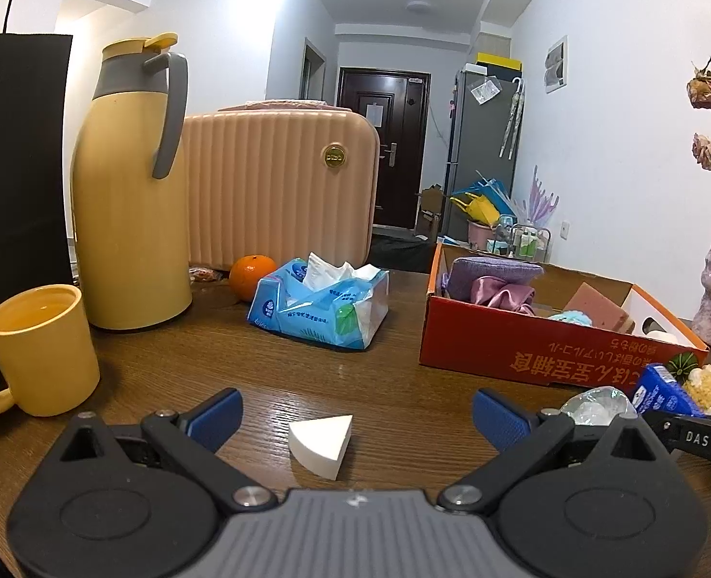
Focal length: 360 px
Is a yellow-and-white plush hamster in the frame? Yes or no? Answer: No.
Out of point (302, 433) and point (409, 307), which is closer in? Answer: Point (302, 433).
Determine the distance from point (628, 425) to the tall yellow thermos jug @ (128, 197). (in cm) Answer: 38 centimetres.
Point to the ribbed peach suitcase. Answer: (283, 187)
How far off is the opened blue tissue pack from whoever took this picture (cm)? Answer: 34 centimetres.
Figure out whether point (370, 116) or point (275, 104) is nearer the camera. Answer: Point (275, 104).
